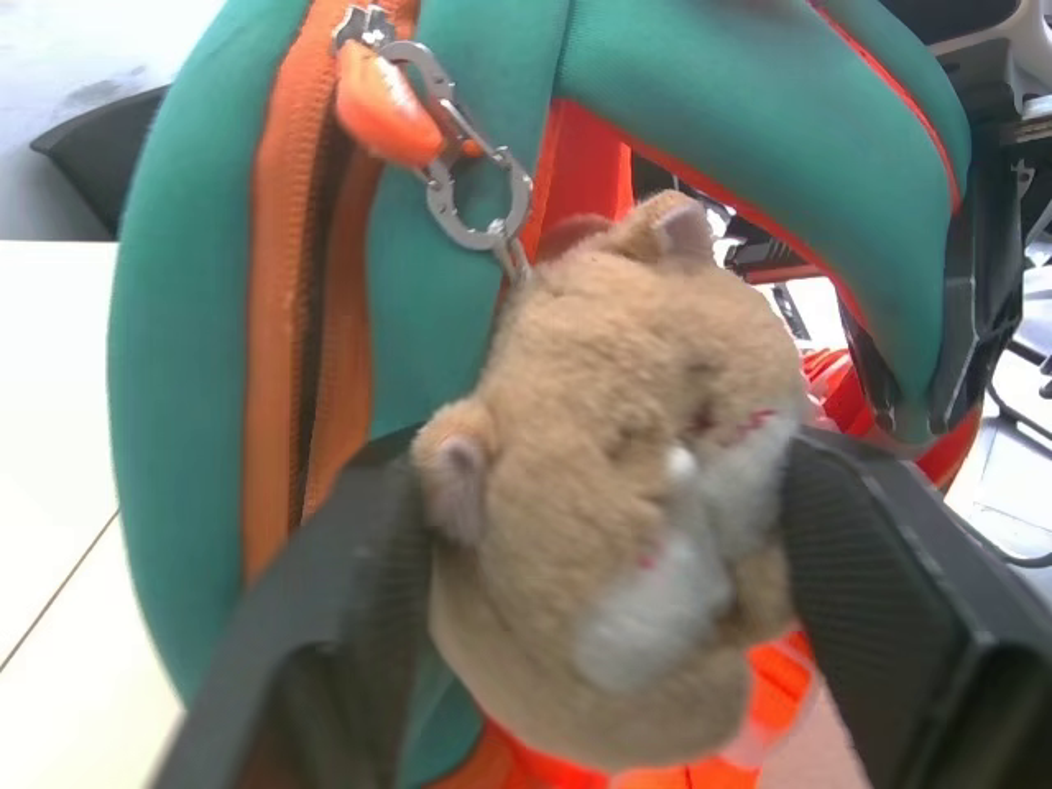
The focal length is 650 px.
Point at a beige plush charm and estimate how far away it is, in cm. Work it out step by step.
Position in the image: (633, 526)
Edges: (427, 503), (785, 465)
Span in the image = sqrt((785 - 427)**2 + (503 - 465)**2) = 360 px
Actual span ~ 4.9 cm
Depth = focal length * actual span / span in the image = 650 * 4.9 / 360 = 8.8 cm
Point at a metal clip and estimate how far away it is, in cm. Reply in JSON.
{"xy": [469, 173], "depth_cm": 9.0}
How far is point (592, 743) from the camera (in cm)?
8.8
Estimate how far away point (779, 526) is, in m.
0.090
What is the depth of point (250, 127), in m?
0.085
